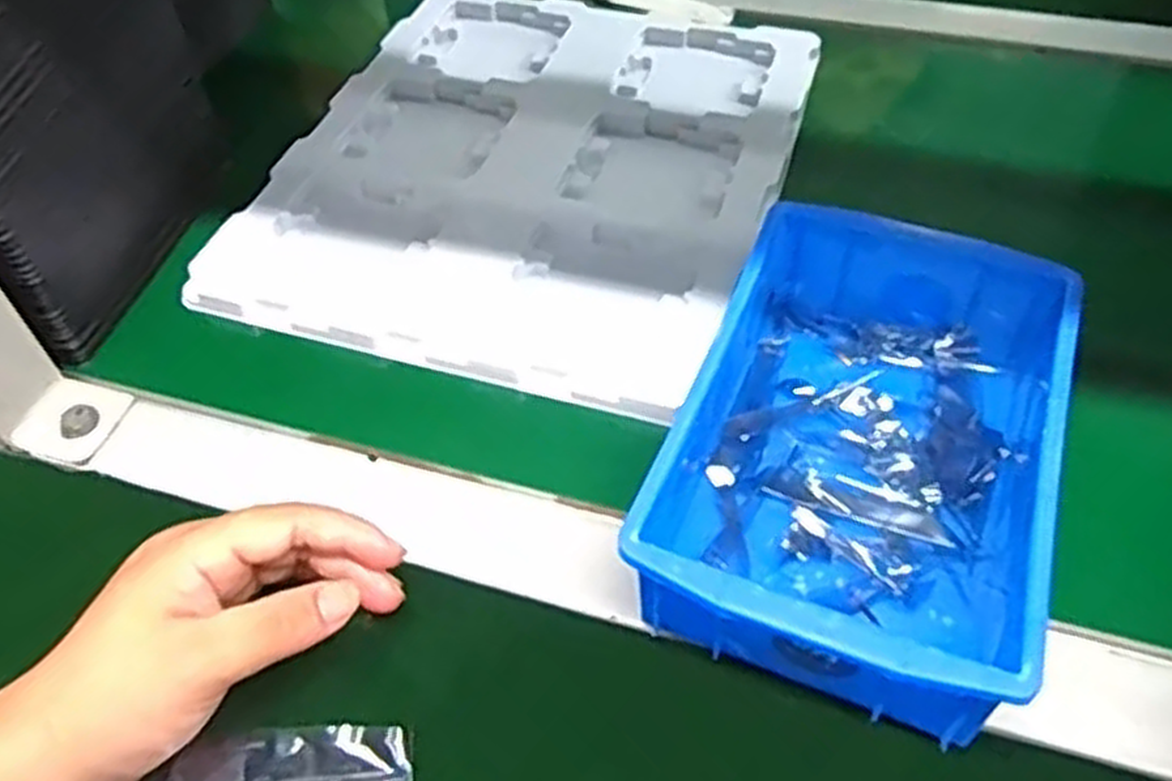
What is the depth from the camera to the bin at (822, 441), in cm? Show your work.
Edges: (974, 239), (800, 687)
Real size across the line of sight ≈ 18.9 cm
Size in pixels = √((974 − 800)² + (687 − 239)²) = 481 px
Focal length ≈ 950 px
Depth = focal length × real size ÷ size in pixels = 950 × 18.9 ÷ 481 = 37.3 cm
